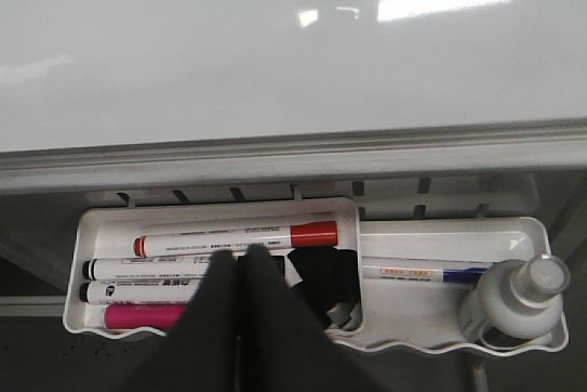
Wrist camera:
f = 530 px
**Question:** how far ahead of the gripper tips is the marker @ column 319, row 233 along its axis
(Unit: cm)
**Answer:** ~20.9 centimetres

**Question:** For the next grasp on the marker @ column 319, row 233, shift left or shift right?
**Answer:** Right

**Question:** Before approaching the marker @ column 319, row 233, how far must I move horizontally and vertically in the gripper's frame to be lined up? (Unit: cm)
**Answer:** Right 5.2 centimetres, then down 10.9 centimetres

